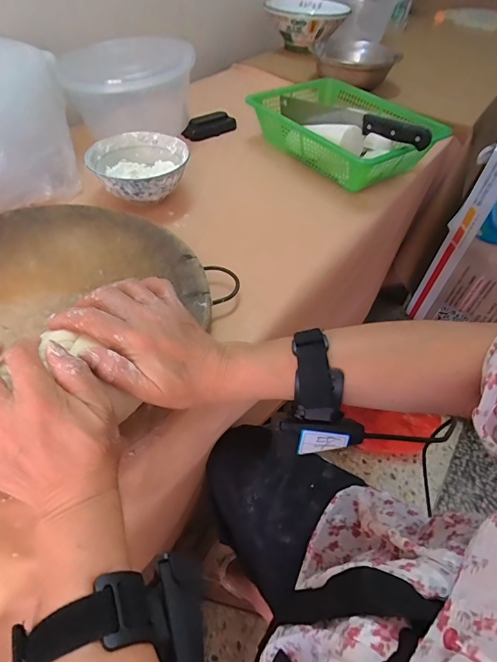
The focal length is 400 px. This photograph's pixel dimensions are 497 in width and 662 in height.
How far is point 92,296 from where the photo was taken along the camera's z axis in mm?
311

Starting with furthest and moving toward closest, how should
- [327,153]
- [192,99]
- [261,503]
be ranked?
[192,99] > [327,153] > [261,503]

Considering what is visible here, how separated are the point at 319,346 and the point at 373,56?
3.100 feet

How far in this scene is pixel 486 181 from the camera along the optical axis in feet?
2.418

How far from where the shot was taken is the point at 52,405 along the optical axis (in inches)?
9.62

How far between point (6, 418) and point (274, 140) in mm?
687

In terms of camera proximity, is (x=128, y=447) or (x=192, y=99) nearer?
(x=128, y=447)

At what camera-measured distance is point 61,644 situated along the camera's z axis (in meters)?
0.193

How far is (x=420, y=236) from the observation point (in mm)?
1076

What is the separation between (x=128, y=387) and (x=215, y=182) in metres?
0.455

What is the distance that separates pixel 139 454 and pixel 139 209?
38.5 cm

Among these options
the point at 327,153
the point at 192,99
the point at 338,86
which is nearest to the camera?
the point at 327,153

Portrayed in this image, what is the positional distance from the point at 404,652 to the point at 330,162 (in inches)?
24.28

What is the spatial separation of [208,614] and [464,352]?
2.812 feet

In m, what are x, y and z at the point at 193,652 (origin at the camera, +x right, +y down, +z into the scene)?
(-0.033, 0.192, 0.238)

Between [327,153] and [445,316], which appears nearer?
[327,153]

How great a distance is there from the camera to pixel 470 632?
0.628 ft

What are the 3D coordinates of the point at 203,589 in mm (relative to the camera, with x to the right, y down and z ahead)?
(-99, 566, 873)

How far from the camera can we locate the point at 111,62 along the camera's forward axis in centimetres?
62.5

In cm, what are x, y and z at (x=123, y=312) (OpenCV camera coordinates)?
(-9.6, -1.4, 30.7)

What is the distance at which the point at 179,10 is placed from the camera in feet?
3.846

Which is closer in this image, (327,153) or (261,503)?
(261,503)

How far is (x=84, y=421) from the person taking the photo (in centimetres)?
25.0
